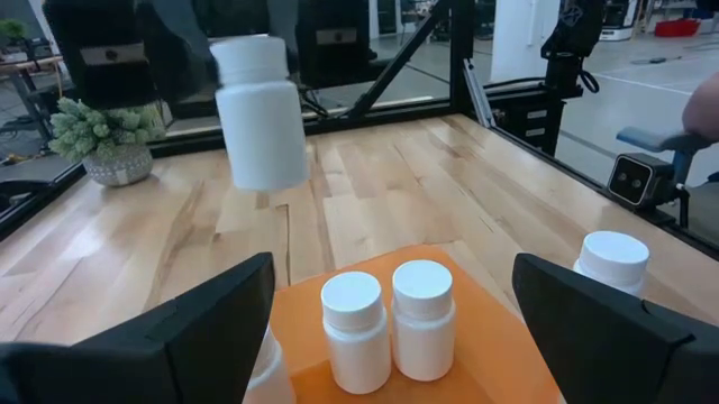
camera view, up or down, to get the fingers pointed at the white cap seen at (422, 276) down
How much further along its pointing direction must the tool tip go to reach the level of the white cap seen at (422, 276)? 9.8 cm
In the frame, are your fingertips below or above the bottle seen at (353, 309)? above
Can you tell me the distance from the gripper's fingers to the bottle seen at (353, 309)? 10.6 cm
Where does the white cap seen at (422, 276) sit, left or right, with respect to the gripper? right
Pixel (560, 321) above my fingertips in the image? no
